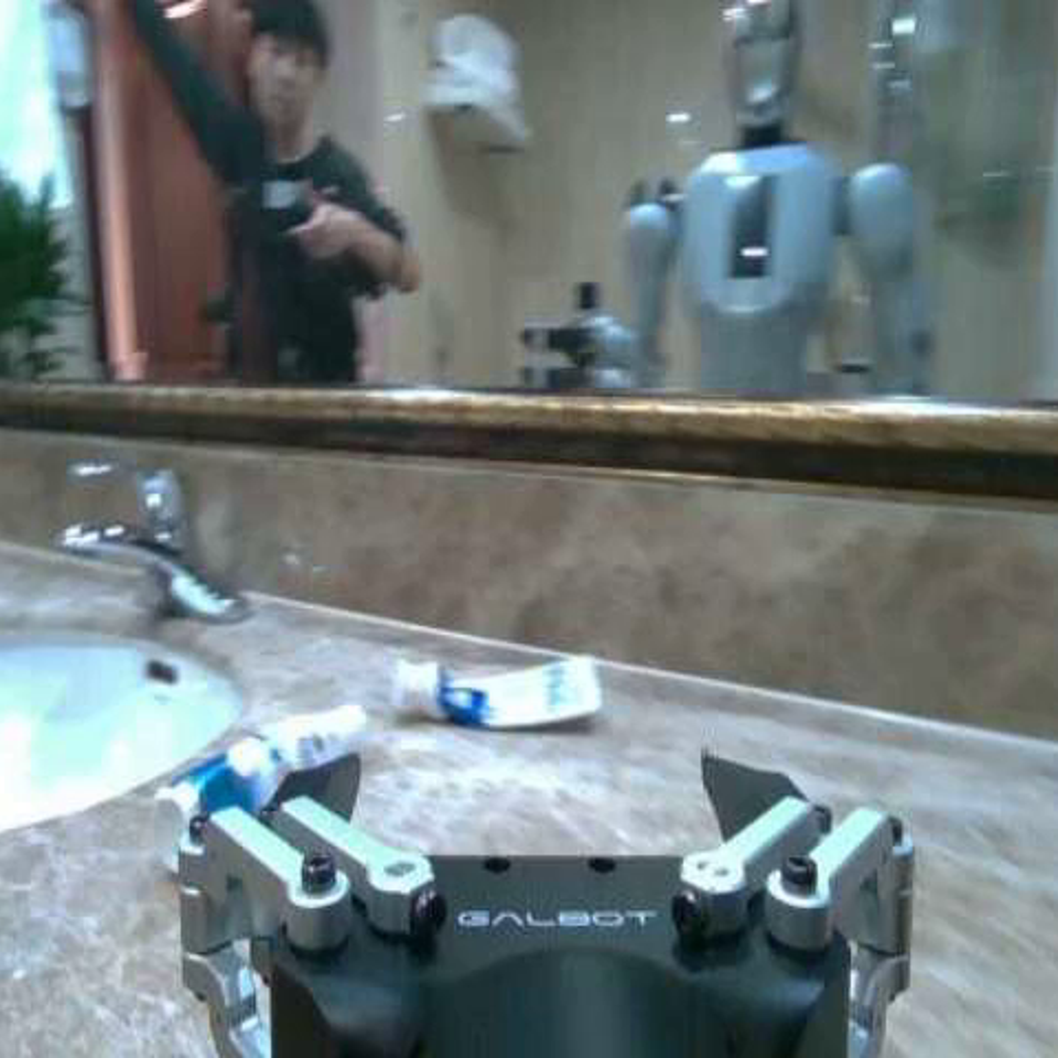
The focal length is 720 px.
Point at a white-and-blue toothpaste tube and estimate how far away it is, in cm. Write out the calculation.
Position in the image: (560, 693)
Edge pixels: (395, 697), (600, 692)
Size in the image = √((600 - 395)² + (697 - 692)²) = 205 px
Real size ≈ 15.4 cm
Depth = focal length · real size / size in the image = 720 · 15.4 / 205 = 54.1 cm
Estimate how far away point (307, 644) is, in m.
0.68
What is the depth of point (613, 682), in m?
0.60
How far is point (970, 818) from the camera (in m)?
0.43
